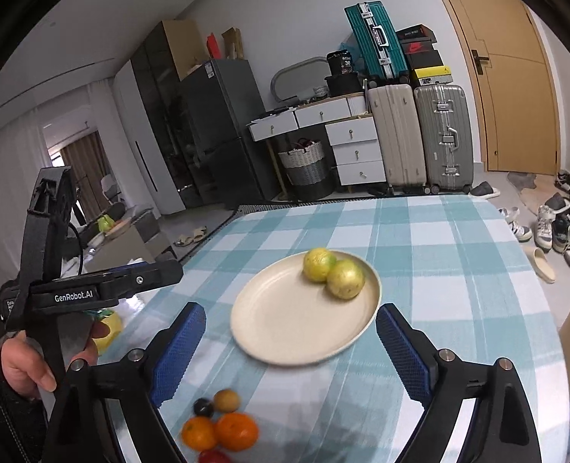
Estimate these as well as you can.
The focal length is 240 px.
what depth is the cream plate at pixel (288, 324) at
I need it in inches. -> 11.8 inches
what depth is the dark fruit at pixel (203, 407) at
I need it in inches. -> 7.8 inches
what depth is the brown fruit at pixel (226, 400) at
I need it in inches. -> 7.8 inches
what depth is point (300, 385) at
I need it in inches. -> 8.5 inches
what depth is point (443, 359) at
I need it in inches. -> 2.5 inches
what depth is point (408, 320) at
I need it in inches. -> 9.5 inches
